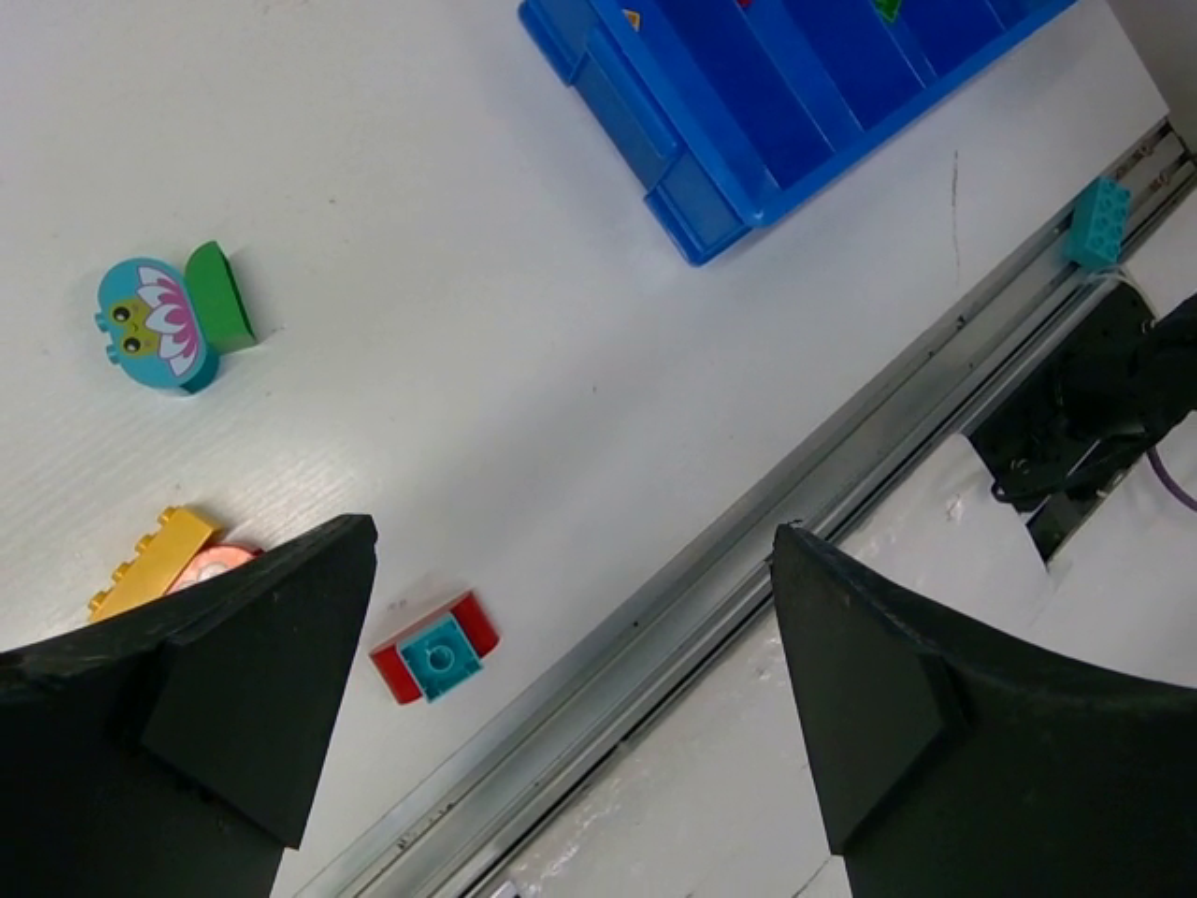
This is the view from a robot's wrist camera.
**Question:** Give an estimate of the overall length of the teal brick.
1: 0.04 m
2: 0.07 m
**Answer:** 2

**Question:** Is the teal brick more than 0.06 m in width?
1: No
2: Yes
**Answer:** 1

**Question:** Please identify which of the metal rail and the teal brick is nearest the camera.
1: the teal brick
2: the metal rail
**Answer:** 2

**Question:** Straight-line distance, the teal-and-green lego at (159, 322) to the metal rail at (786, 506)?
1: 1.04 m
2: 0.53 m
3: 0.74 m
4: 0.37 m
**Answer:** 4

